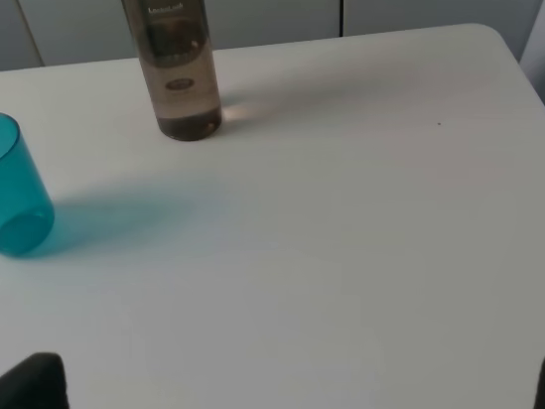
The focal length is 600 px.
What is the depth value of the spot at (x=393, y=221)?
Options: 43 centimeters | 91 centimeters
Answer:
43 centimeters
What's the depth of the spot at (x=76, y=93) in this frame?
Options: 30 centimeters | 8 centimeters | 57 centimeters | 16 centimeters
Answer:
57 centimeters
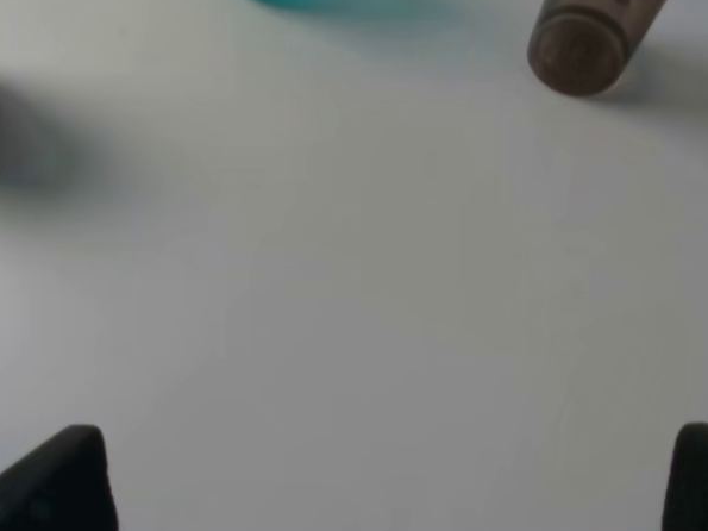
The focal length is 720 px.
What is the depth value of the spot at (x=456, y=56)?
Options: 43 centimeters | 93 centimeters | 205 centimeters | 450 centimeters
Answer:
43 centimeters
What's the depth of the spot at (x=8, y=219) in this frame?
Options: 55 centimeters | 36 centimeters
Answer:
36 centimeters
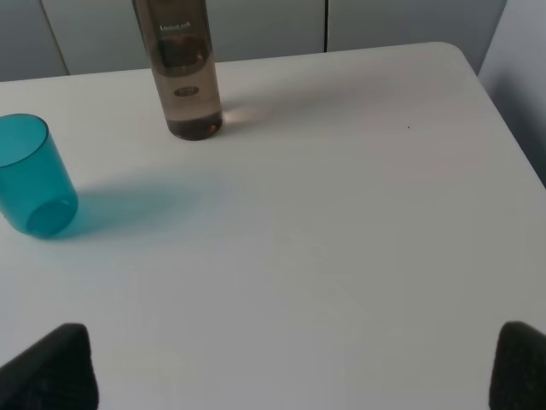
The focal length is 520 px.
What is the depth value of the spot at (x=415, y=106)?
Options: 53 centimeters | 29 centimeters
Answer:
53 centimeters
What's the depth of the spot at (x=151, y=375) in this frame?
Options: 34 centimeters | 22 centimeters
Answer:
34 centimeters
